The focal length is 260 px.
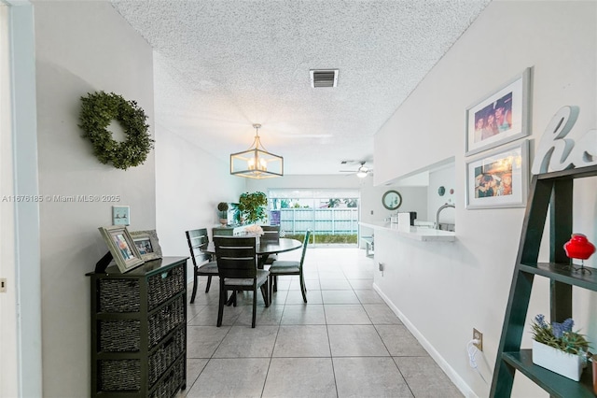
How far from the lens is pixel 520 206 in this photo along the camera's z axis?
128 cm

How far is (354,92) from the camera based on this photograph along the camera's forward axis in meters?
2.55

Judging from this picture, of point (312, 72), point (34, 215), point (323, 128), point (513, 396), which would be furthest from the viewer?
point (323, 128)

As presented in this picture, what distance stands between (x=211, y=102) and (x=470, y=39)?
2346 millimetres

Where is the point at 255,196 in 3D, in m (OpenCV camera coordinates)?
(-1.19, -0.06, 7.04)

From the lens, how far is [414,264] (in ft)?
8.60

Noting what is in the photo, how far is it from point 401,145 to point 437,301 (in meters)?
1.66

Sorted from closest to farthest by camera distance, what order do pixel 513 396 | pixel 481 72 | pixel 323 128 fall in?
pixel 513 396, pixel 481 72, pixel 323 128

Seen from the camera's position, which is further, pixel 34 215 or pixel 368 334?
pixel 368 334

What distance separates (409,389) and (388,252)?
5.98 feet

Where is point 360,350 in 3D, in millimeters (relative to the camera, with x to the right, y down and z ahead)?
(558, 1363, 2311)

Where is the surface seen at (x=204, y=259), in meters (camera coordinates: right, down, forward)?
(-1.52, 0.97, 4.15)

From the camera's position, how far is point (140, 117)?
1553mm

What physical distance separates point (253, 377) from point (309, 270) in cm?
352

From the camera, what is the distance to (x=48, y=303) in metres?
1.14

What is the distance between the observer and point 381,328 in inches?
108

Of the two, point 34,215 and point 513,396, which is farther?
point 513,396

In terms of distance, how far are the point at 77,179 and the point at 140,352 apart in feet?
3.13

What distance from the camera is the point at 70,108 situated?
125 cm

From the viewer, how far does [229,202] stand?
667 centimetres

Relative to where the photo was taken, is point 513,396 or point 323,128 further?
point 323,128

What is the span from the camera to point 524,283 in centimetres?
103

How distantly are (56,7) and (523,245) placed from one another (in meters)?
2.28
